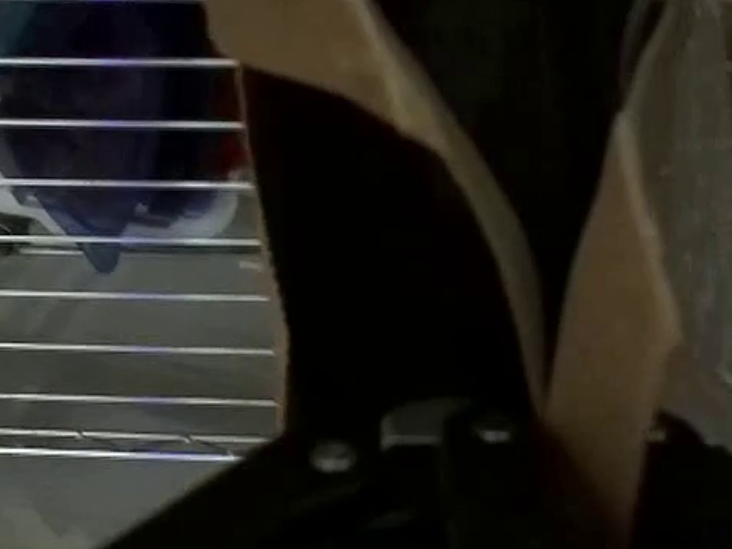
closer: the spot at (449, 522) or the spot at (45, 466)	The spot at (449, 522).
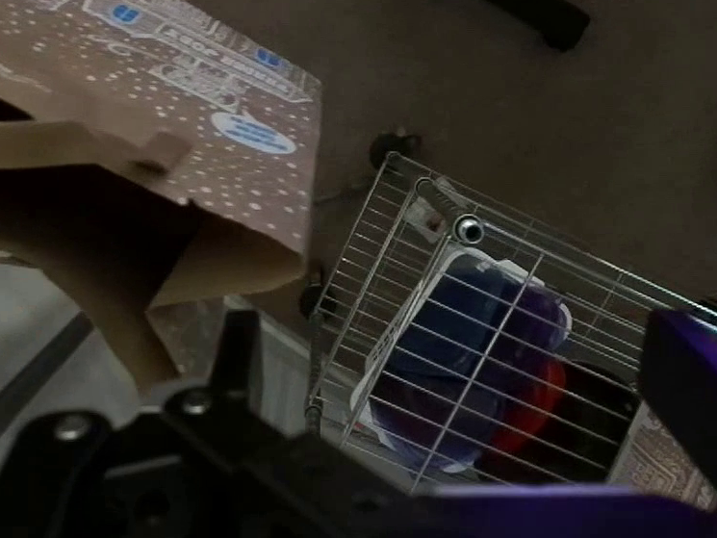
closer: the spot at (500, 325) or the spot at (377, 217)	The spot at (500, 325).
